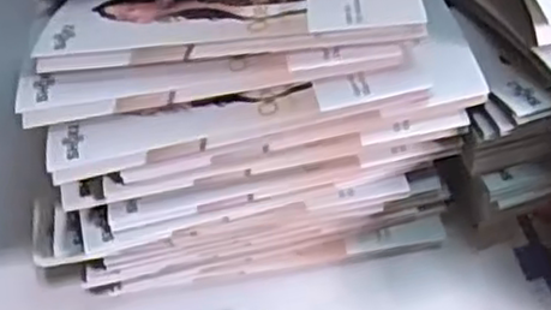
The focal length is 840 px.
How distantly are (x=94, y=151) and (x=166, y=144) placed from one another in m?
0.03

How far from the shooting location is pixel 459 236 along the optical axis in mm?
447

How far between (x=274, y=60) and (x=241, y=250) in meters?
0.11

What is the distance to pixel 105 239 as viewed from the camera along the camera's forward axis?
1.316 ft

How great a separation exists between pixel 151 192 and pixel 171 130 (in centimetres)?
3.5

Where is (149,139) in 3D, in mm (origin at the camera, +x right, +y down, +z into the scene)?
(-57, -7, 381)

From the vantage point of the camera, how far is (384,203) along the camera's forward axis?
41.6 centimetres

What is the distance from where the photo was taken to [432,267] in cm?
43.9

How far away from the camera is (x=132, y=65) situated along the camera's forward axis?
381 millimetres

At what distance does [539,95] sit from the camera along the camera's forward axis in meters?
0.38

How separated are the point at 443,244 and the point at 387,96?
10.7 centimetres

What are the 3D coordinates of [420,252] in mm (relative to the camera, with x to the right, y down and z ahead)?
(78, 53, 444)

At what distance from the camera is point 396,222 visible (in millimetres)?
438

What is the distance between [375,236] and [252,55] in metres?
0.12

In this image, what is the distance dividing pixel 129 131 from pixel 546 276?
0.23 metres

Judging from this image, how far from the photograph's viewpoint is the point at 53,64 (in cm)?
38.2

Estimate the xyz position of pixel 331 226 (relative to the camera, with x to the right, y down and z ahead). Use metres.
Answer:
(0.030, 0.038, 0.438)

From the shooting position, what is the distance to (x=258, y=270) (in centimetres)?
44.3

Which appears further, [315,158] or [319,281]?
[319,281]
